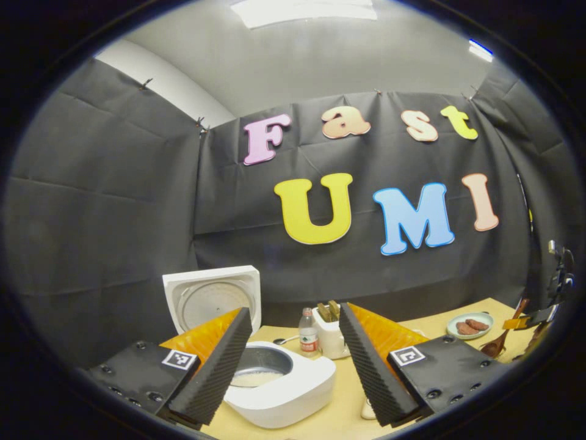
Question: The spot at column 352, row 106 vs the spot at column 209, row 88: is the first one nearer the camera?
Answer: yep

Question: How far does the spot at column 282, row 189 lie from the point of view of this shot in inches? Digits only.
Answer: 36.5

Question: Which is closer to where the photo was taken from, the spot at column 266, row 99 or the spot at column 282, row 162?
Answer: spot at column 282, row 162

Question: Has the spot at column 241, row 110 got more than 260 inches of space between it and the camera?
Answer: nope

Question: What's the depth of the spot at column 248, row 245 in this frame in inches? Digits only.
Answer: 37.0

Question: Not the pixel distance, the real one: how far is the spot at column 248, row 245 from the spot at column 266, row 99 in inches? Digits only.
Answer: 103.0

